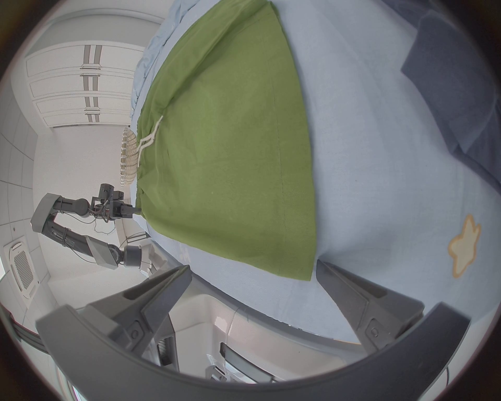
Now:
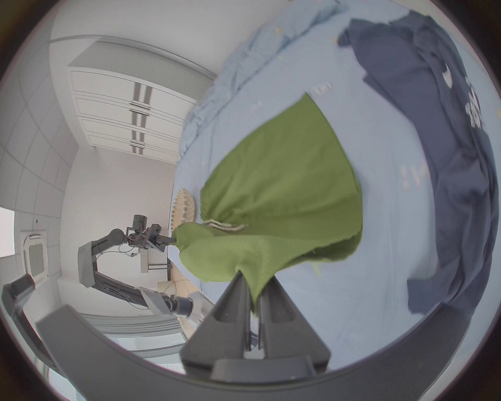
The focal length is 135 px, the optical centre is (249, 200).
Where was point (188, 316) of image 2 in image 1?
[139, 266]
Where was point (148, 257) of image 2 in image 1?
[124, 230]
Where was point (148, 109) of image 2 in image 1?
[99, 69]
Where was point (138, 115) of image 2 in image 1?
[90, 78]
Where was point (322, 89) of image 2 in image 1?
out of view
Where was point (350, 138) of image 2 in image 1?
out of view
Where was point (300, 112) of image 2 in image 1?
[224, 0]
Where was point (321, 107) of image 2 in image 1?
out of view
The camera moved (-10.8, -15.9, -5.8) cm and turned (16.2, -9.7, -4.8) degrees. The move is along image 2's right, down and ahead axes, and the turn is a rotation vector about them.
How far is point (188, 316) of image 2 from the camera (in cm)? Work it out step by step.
Same point in image 1: (139, 266)
Lens distortion: too large to triangulate
Depth by eye ~ 41.6 cm
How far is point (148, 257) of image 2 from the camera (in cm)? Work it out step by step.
Same point in image 1: (124, 230)
Lens distortion: too large to triangulate
Depth by eye ~ 257.6 cm
